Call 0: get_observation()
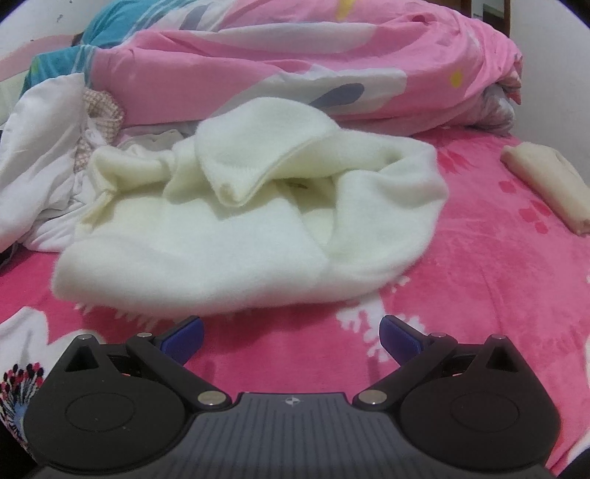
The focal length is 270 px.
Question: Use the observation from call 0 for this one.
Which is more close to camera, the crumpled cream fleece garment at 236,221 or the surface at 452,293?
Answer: the surface at 452,293

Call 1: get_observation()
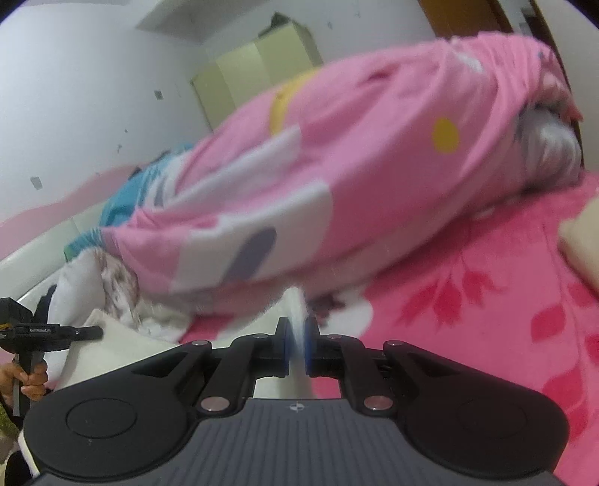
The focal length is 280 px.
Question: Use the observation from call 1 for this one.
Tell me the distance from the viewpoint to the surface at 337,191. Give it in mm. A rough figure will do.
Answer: ~303 millimeters

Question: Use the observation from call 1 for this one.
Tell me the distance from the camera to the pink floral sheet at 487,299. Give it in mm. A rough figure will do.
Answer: ~258 millimeters

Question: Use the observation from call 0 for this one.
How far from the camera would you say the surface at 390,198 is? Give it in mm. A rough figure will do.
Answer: ~271 millimeters

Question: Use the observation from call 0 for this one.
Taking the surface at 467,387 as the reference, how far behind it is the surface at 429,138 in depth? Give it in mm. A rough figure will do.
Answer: ~428 millimeters

